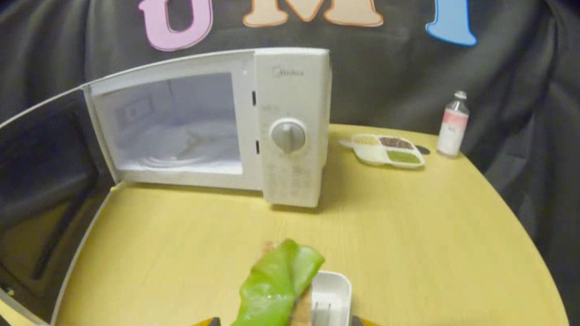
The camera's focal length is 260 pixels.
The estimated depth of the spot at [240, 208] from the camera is 40.6cm.
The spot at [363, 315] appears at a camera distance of 22.6cm.
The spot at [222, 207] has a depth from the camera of 40.9cm.
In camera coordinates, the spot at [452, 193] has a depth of 44.4cm.
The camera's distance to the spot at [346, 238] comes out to 34.2cm.
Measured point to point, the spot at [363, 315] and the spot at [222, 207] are 28.8cm apart.
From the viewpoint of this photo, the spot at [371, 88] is 68.9cm away.
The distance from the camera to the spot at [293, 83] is 29.7cm.
